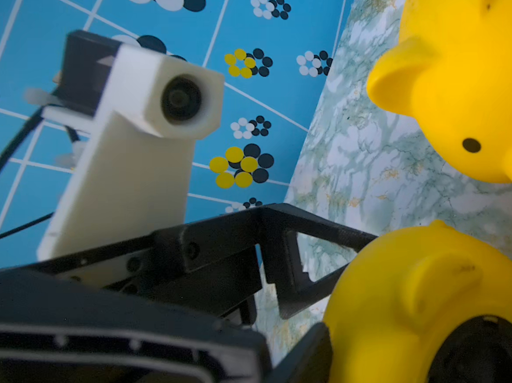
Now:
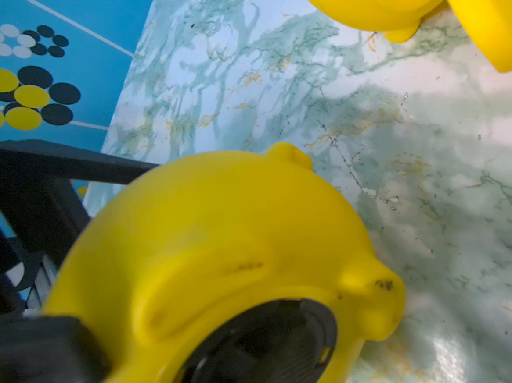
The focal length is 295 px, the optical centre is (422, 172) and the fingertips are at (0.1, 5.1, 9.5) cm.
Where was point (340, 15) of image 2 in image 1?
[476, 175]
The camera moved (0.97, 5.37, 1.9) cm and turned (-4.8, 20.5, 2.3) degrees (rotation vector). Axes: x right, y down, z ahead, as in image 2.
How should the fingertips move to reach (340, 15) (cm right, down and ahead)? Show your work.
In image 1: (476, 175)
Lens distortion: small
With the camera's turn undone = (476, 175) rotated by (4.8, -20.5, -2.3) degrees = (369, 150)
Parallax in y = 150 − 15 = 135 px
Pixels from centre = 150 − 172 = -22 px
Depth = (focal length × move down − pixels from centre × move ahead) / parallax = (295 × 5.37 − (-22) × 1.9) / 135 = (1584.15 − (-41.8)) / 135 = 1625.95 / 135 = 12.0 cm
Right of the camera ≈ -3.4 cm
Down from the camera ≈ -6.0 cm
Offset = (right, down, depth) − fingertips = (-3.4, -6.0, 12.0) − (0.1, 5.1, 9.5) = (-3.5, -11.1, 2.5) cm
Between the fingers? no
